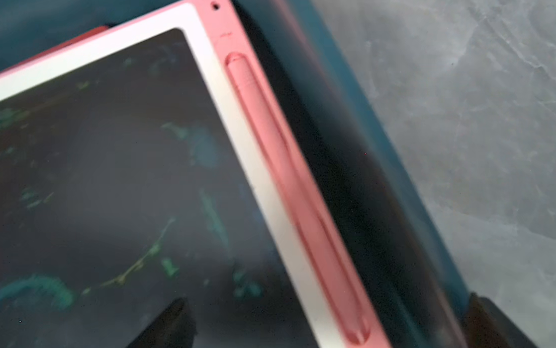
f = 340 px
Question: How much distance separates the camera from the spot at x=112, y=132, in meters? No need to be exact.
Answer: I'd estimate 0.15 meters.

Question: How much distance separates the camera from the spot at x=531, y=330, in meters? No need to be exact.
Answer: I'd estimate 0.16 meters.

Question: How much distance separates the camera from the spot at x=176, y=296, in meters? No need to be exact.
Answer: I'd estimate 0.14 meters.

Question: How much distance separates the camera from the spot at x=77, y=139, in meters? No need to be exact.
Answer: I'd estimate 0.15 meters.

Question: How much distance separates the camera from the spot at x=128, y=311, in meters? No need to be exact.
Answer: I'd estimate 0.15 meters.

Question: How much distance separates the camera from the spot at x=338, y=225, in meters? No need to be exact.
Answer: I'd estimate 0.15 meters.

